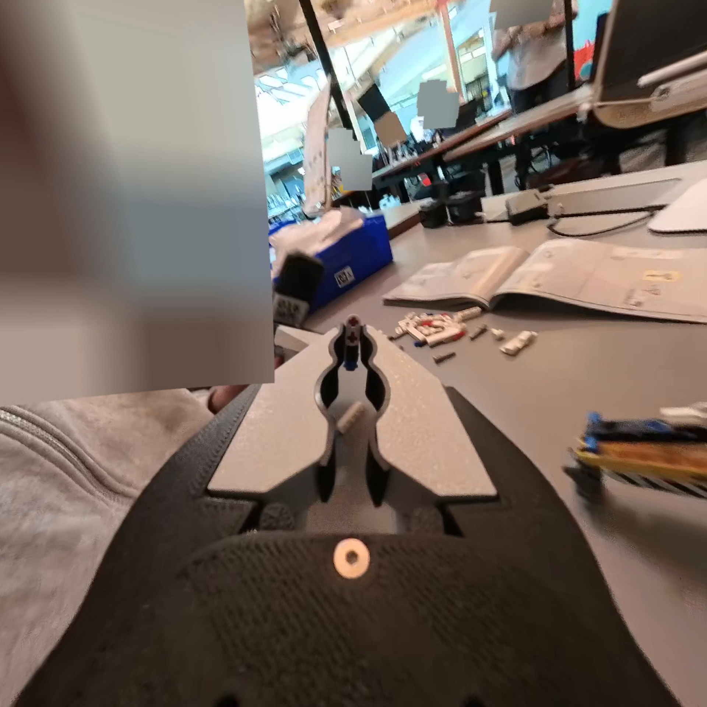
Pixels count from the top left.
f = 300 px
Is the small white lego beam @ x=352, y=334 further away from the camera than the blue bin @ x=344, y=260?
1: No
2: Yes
1
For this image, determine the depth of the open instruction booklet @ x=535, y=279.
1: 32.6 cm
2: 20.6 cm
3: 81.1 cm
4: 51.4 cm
1
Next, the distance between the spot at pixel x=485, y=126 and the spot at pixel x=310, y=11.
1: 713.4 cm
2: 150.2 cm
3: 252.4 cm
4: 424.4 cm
2
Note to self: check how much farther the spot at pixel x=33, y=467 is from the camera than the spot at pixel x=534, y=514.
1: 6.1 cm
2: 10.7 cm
2
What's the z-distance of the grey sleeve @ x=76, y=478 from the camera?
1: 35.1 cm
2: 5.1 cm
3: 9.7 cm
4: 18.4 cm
4
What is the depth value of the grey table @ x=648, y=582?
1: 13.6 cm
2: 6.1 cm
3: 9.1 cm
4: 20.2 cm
1
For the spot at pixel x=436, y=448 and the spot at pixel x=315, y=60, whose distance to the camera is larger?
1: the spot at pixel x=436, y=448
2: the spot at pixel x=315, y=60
2
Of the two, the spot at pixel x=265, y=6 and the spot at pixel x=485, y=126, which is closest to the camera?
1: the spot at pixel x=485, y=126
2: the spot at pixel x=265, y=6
1
